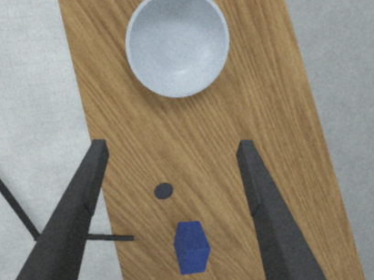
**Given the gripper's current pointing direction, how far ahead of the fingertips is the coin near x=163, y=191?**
7 cm.

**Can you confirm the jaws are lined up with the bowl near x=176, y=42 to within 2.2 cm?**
Yes.

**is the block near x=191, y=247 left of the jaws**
No.

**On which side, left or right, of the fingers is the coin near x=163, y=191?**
Left.

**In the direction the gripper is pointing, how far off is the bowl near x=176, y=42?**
13 cm.

